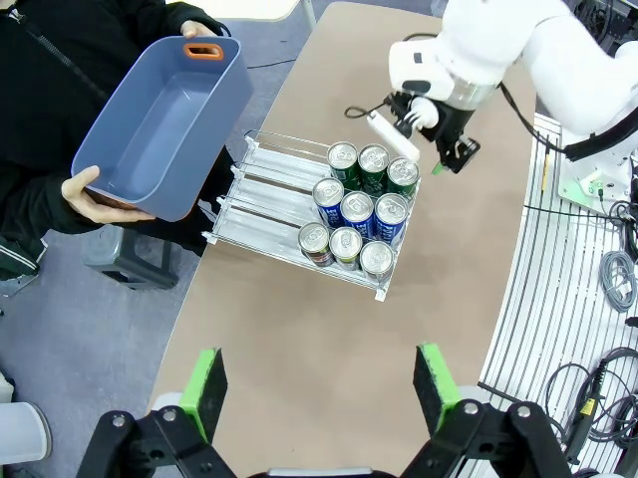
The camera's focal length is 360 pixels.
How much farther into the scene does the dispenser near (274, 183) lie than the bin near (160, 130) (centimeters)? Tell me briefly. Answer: Approximately 19.0 centimetres.
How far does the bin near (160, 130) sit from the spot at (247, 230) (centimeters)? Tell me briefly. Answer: Around 26.6 centimetres.
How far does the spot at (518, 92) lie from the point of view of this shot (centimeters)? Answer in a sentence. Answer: That's 71.5 centimetres.
